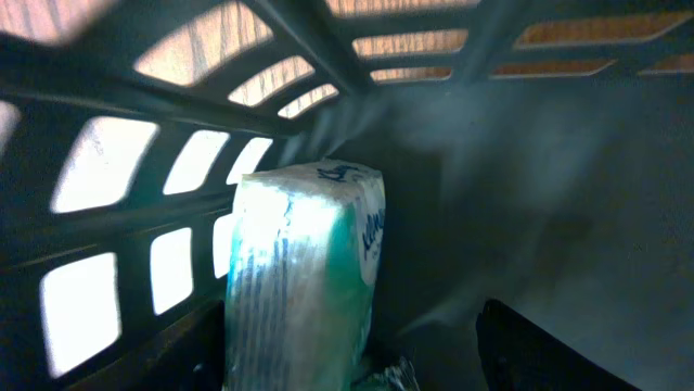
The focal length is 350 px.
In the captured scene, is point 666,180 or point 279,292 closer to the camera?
point 279,292

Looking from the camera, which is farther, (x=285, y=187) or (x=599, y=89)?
(x=599, y=89)

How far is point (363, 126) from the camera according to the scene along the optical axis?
0.390ft

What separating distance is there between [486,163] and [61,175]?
0.11m

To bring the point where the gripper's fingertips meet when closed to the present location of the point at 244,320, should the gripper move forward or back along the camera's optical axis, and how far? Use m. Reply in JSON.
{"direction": "back", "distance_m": 0.017}

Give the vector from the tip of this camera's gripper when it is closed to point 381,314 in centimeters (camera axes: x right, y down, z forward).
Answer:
(1.3, 1.2, 4.0)

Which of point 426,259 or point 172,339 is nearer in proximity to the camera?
point 172,339

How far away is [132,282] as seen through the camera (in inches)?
2.88

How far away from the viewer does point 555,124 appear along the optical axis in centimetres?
11.3

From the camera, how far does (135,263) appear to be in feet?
0.24

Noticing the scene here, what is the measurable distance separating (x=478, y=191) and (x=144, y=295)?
0.10m

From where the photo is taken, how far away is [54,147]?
0.163 feet

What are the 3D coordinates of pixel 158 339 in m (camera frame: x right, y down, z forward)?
(-0.039, 0.030, 0.073)

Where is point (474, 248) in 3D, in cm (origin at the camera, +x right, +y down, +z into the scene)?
(4.5, 1.8, 12.6)

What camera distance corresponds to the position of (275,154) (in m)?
0.11

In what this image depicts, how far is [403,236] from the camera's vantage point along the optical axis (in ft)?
0.42

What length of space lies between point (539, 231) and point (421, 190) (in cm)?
4.3

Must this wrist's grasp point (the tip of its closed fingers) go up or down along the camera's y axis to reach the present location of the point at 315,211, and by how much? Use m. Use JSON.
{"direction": "up", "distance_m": 0.031}

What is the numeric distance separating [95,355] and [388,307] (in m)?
0.09

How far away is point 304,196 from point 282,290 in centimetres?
2.1

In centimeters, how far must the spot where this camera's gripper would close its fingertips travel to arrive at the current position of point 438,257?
4.8

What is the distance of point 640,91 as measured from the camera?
10.8cm

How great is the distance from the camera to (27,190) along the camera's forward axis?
0.165ft

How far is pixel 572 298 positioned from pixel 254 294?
110 mm

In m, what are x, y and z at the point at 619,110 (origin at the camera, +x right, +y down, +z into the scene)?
(0.085, -0.027, 0.110)
